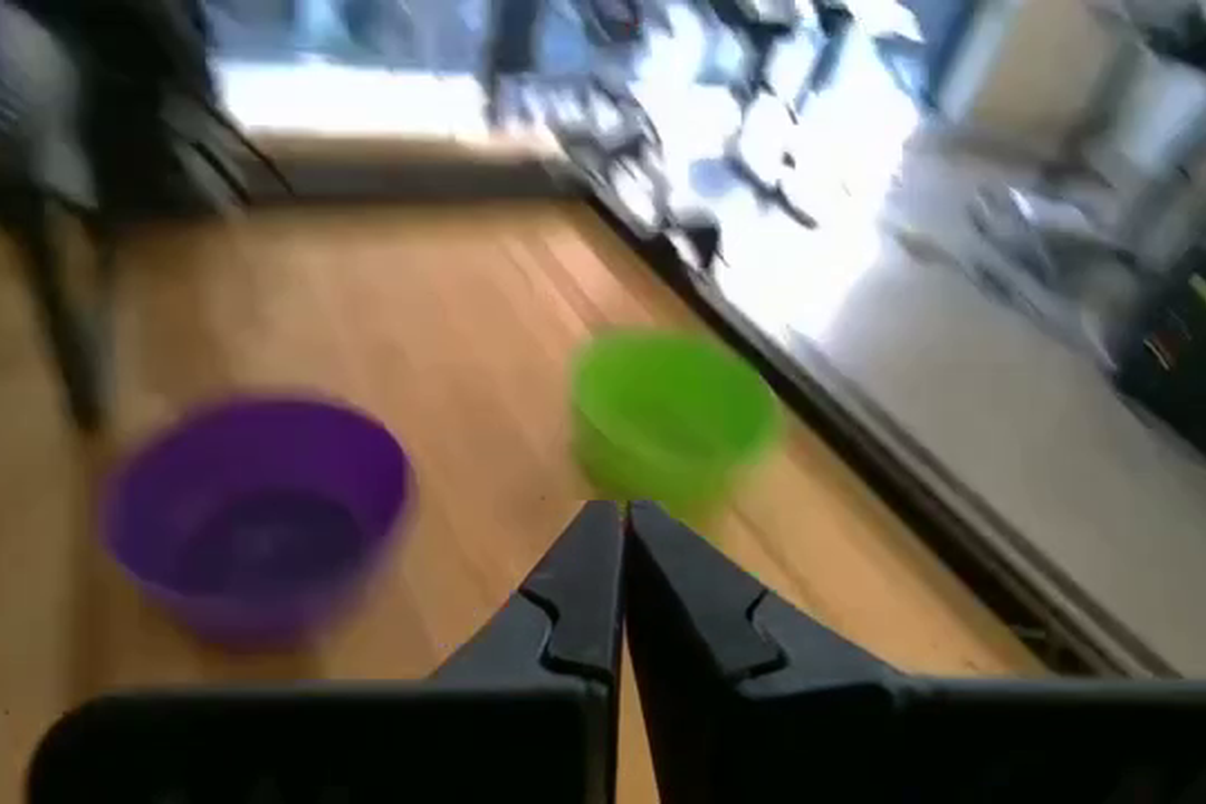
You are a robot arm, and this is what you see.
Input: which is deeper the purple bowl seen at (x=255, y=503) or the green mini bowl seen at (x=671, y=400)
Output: the green mini bowl
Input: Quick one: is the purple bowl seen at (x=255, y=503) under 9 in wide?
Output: yes
